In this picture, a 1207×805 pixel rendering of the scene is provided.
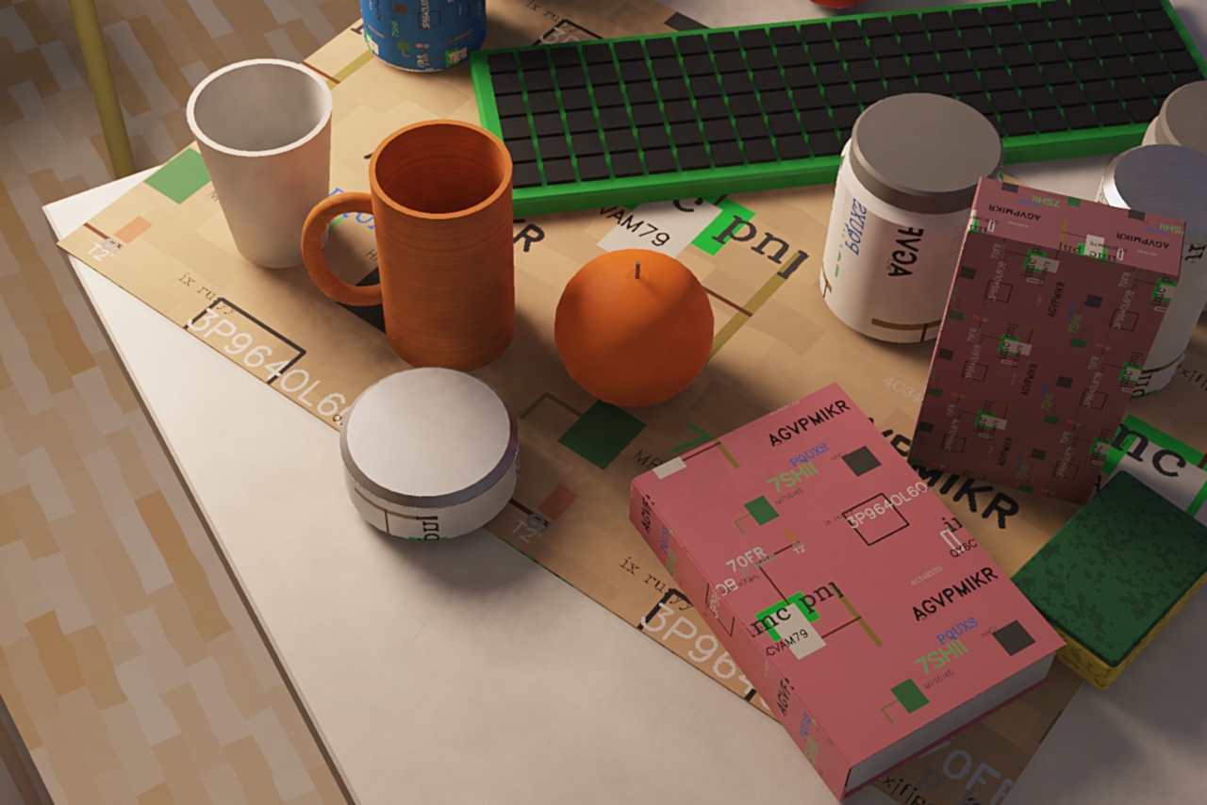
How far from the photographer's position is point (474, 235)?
82.5 centimetres

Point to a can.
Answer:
(430, 453)

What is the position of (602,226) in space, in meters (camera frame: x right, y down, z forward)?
(-0.001, -0.097, 0.966)

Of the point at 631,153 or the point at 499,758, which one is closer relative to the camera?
the point at 499,758

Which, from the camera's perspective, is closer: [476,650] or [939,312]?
[476,650]

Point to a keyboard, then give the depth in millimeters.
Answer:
(816, 92), 1015 millimeters

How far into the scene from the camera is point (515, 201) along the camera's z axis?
959mm

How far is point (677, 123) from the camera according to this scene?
0.998 m

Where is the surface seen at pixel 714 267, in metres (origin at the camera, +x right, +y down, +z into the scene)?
(0.060, -0.073, 0.949)

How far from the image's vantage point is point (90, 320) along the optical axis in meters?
2.156

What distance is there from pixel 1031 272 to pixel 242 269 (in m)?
0.422

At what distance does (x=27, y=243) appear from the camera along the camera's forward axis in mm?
2235

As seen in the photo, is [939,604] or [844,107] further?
[844,107]

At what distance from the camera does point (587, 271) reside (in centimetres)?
85.4

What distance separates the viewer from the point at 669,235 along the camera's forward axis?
0.964 metres

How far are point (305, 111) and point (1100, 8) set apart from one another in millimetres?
491

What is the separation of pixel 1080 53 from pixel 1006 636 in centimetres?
42.7

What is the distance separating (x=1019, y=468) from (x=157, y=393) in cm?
43.1

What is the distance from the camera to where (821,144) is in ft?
3.239
